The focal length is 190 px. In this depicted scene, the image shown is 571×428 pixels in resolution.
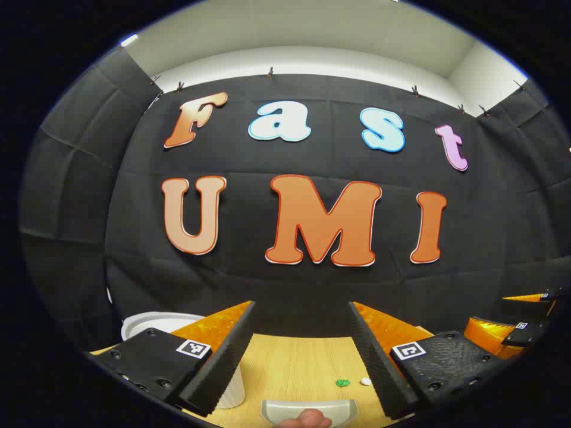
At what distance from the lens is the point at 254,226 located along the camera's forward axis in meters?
0.521

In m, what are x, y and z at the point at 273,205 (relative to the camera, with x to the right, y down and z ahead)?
(-0.032, -0.025, 0.520)

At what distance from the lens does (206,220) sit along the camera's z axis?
53.0cm

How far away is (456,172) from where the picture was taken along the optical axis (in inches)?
18.82

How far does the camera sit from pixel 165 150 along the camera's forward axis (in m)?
0.573

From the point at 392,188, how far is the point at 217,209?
0.520 m

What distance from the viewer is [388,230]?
0.492 meters

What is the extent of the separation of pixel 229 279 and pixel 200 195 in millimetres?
297

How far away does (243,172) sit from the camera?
0.536 metres

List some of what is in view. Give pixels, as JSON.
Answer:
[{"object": "crumpled green scrap", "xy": [342, 383]}, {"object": "pale wooden desktop", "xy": [295, 363]}, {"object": "small white scrap", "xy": [366, 381]}, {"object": "white ribbed garbage bin", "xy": [160, 323]}, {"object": "pale grey plastic dustpan", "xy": [285, 411]}]

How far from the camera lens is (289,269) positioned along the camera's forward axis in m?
0.506

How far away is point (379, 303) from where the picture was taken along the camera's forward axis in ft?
1.582

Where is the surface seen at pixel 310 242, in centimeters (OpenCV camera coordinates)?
(6.7, 8.6, 49.8)

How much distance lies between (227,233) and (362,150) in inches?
19.19

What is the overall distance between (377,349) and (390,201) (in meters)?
0.523
